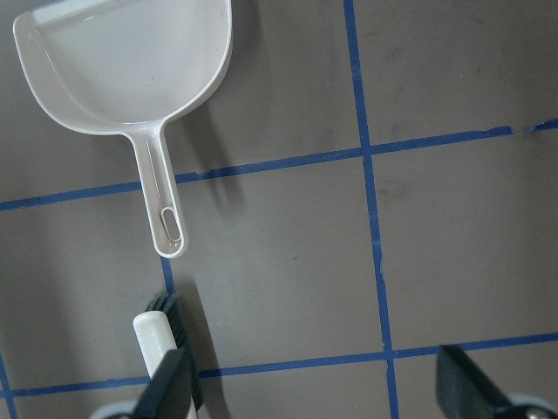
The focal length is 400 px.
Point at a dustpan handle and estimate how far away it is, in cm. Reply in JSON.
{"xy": [169, 233], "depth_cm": 37.8}
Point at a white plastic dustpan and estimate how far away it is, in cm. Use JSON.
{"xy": [111, 65], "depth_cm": 44.0}
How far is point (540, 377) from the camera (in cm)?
46.3
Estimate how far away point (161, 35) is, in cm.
43.3
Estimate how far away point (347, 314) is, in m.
0.467
